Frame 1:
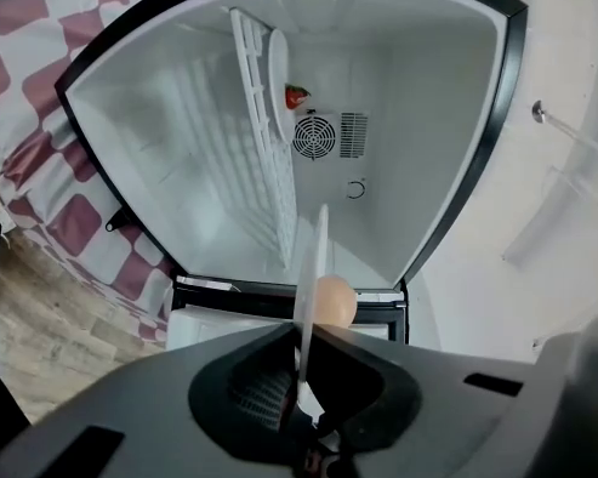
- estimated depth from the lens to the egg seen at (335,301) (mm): 135
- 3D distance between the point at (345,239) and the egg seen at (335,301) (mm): 252
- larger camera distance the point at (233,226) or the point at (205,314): point at (233,226)
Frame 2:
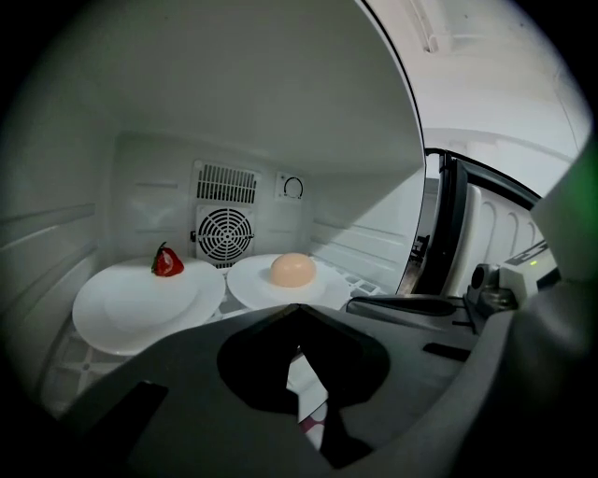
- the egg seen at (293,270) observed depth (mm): 149
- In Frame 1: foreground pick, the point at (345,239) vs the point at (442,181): point at (442,181)
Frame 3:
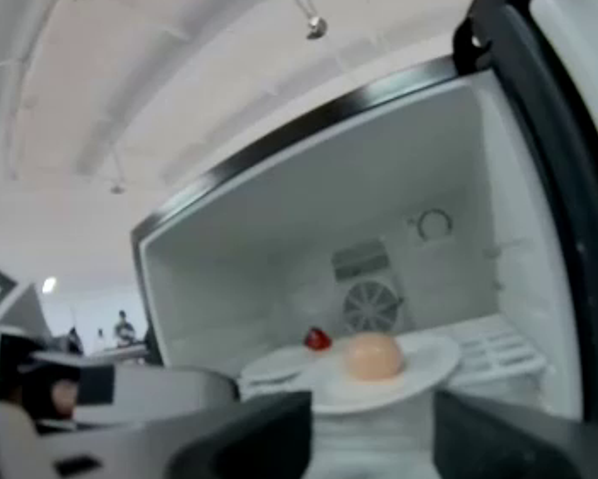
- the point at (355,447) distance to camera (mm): 350
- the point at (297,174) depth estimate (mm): 215
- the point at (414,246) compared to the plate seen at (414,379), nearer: plate seen at (414,379)
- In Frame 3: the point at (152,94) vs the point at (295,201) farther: point at (152,94)
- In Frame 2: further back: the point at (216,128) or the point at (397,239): point at (397,239)
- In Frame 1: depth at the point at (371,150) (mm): 320
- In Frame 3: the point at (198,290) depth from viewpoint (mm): 336
